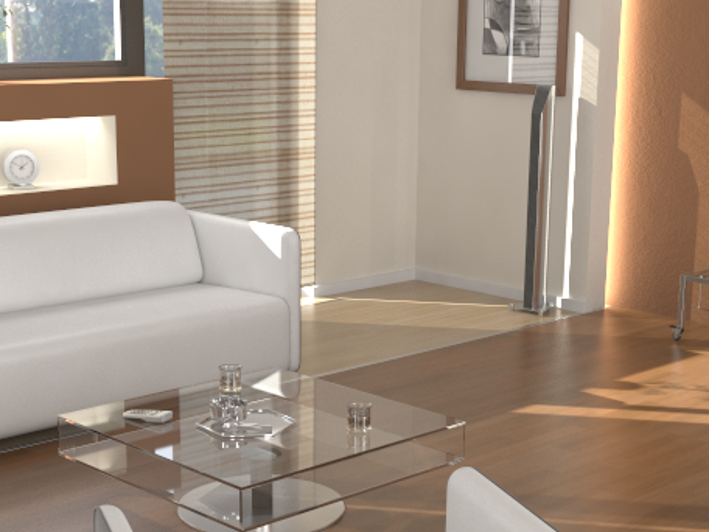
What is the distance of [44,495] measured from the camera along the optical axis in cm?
443

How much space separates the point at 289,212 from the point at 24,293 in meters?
2.15

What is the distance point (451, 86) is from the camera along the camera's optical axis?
303 inches

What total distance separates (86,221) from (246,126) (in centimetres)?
153

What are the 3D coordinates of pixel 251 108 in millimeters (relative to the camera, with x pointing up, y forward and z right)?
(792, 7022, -522)

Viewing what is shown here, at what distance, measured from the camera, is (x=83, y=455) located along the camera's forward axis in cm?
427

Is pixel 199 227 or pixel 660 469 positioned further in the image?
pixel 199 227

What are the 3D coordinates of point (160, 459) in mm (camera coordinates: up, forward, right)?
(-599, 4236, -599)

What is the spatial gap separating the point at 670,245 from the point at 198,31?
261cm

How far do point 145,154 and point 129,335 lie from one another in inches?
63.1

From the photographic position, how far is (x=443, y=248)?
7.89m

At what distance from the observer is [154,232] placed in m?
5.89

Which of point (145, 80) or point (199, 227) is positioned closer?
point (199, 227)

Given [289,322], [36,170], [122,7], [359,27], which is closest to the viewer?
[289,322]

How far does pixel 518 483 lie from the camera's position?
4.59 meters

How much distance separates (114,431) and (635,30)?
13.3 feet

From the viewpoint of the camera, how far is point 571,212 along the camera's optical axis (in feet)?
23.7

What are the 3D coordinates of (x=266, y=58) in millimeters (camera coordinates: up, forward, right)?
(1045, 7050, -444)

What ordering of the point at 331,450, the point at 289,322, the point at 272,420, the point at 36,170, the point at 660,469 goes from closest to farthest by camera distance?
the point at 331,450, the point at 272,420, the point at 660,469, the point at 289,322, the point at 36,170

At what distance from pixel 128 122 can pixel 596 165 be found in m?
2.39

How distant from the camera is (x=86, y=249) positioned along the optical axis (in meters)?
5.64

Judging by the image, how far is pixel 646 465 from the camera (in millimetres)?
4781

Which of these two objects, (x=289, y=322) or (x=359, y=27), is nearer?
(x=289, y=322)
